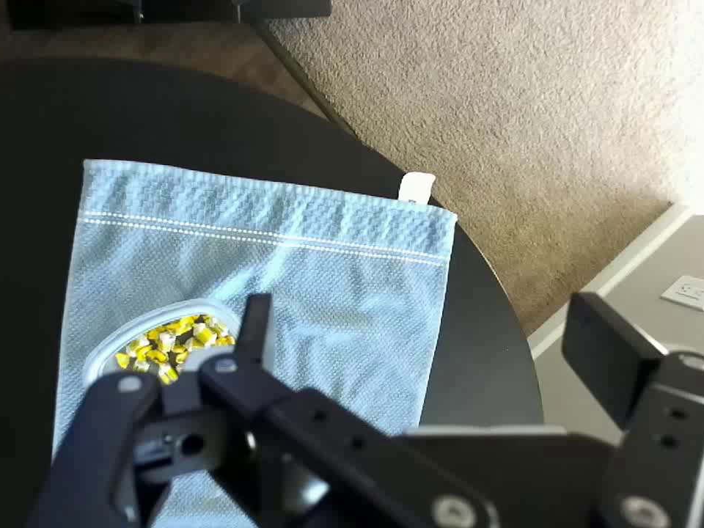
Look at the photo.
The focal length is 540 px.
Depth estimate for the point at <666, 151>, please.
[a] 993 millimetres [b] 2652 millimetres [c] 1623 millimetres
c

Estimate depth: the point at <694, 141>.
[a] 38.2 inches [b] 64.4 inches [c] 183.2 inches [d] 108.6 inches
b

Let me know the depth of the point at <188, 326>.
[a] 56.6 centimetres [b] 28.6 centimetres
a

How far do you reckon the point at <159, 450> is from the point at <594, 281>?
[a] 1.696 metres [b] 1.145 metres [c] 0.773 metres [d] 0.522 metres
a

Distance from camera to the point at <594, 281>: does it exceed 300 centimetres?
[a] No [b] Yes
a

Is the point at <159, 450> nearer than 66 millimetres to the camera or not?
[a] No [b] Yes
a

